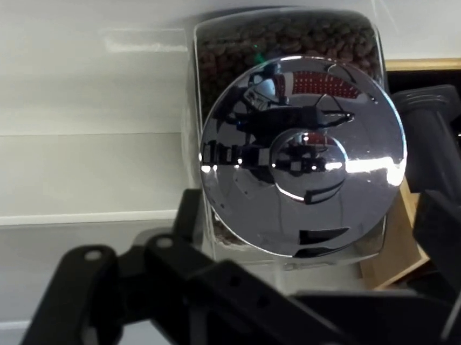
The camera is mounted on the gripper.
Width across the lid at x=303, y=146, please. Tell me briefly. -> The lid at x=303, y=146: about 12.5 centimetres.
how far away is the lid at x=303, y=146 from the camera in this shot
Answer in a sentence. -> I'd estimate 22.9 centimetres.
